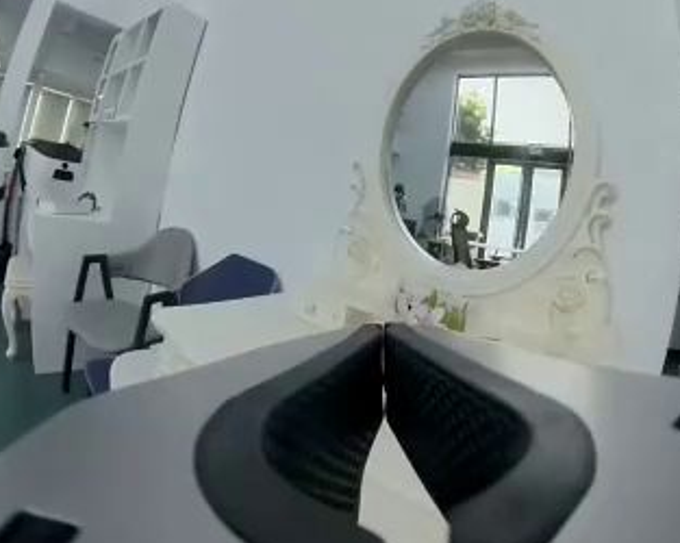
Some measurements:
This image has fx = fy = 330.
> What's the depth to pixel column 657, row 144?
The depth is 45.3 cm.
> Distance from camera: which is greater, pixel column 90, row 85 or pixel column 483, row 411?
Pixel column 90, row 85, it's more distant.
> If you stretched a string from pixel column 429, row 283 straight to pixel column 463, row 361, how long would it be?
Roughly 68.2 cm.
